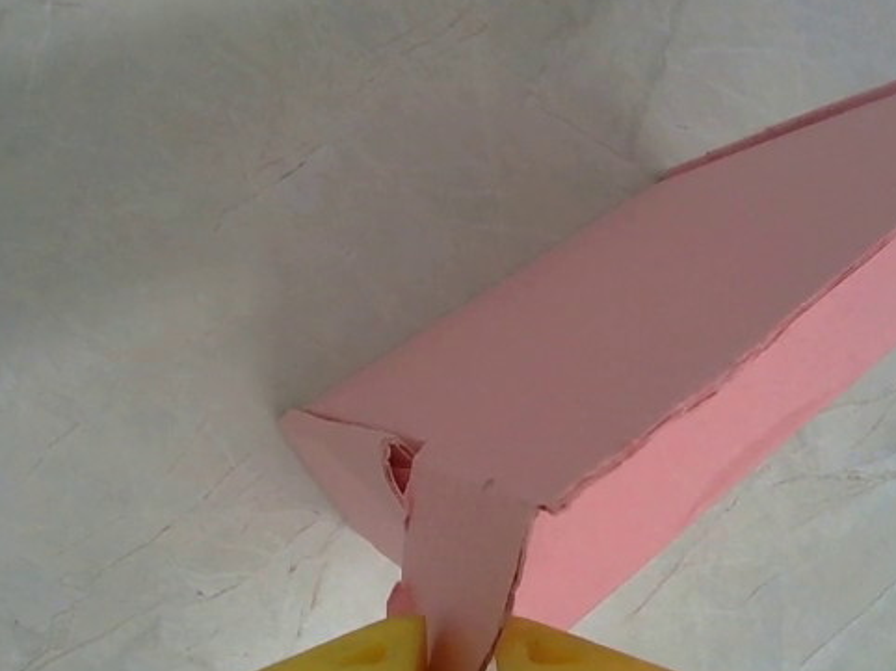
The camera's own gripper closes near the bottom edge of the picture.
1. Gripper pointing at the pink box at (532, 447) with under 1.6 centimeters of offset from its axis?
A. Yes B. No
B. No
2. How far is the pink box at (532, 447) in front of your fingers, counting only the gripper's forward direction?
0.9 centimeters
